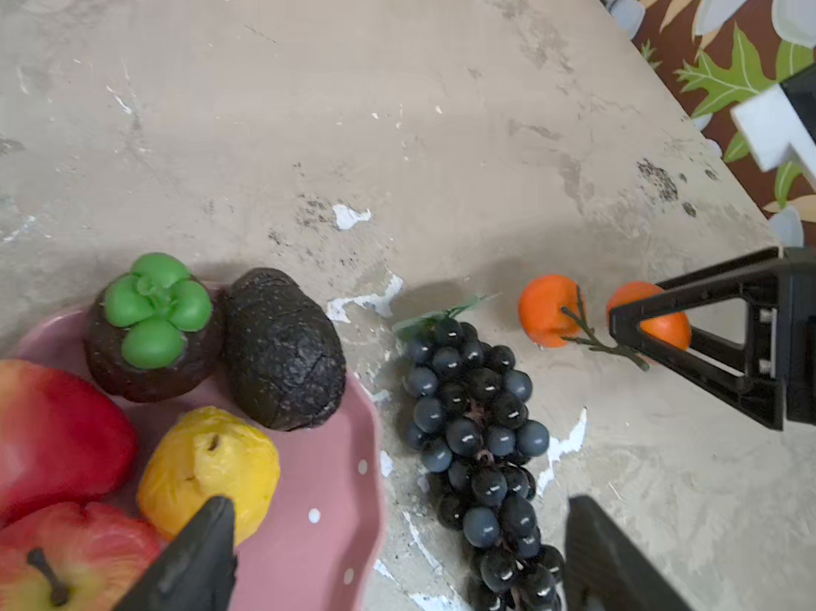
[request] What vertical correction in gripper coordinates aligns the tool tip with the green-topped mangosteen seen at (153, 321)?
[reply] The up/down offset of the green-topped mangosteen seen at (153, 321) from the tool axis, in the gripper frame, is 0.036 m down.
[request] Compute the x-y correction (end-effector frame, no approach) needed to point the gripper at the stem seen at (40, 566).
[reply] Pointing the fingers straight at the stem seen at (40, 566) calls for a shift of 0.110 m left and 0.062 m down.
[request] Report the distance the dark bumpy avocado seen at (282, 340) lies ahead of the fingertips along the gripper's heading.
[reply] Counting only the direction the gripper points, the dark bumpy avocado seen at (282, 340) is ahead of the jaw tips by 0.126 m.
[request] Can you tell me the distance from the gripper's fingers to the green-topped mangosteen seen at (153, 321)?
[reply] Distance from the fingertips to the green-topped mangosteen seen at (153, 321): 0.159 m.
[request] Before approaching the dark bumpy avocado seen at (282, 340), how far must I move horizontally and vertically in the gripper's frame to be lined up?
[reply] The in-plane displacement from the gripper axis to the dark bumpy avocado seen at (282, 340) amounts to 0.055 m left and 0.054 m down.
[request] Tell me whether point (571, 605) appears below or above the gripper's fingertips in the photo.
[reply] In the photo, point (571, 605) is below the gripper's fingertips.
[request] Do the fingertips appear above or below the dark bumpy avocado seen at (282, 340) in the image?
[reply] The fingertips appear below the dark bumpy avocado seen at (282, 340) in the image.
